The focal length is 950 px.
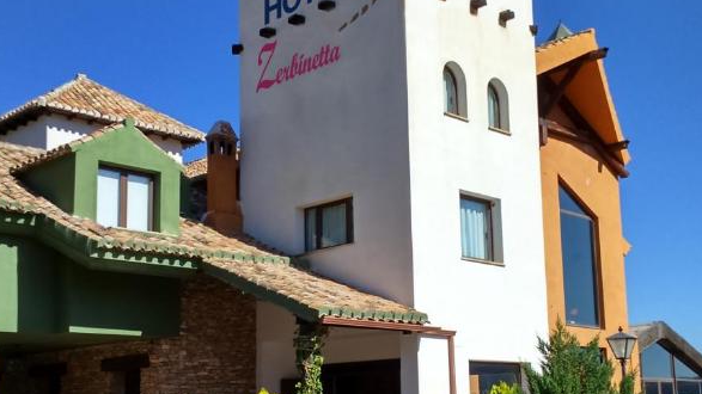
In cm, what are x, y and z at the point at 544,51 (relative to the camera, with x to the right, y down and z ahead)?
(391, -293, 1935)

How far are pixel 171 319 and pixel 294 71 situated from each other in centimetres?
538

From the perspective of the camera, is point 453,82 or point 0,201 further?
point 453,82

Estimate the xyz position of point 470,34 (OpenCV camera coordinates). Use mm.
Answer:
(2209, -3009, 17709)

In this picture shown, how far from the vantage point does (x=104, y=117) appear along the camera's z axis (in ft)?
70.7

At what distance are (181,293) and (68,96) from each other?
23.7ft

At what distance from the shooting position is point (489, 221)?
17.7m

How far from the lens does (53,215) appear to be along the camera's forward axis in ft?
49.2

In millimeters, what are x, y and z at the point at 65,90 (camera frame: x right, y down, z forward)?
(-6560, -2452, 21949)

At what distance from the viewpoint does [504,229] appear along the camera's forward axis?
1754cm

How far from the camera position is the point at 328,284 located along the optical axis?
16.1 m

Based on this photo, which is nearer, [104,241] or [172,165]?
[104,241]

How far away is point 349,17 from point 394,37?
4.35 ft

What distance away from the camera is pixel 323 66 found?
1790 centimetres

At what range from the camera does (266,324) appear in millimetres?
17726

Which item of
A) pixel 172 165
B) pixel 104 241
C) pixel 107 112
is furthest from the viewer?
pixel 107 112

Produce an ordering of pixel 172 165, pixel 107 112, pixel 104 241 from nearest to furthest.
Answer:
pixel 104 241, pixel 172 165, pixel 107 112

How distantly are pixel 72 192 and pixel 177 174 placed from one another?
6.65 feet

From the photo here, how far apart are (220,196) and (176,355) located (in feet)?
12.2

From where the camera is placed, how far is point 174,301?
16.6 metres

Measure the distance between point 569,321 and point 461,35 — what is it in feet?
20.4

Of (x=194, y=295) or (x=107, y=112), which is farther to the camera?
(x=107, y=112)

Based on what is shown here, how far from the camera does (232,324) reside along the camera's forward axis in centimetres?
1754
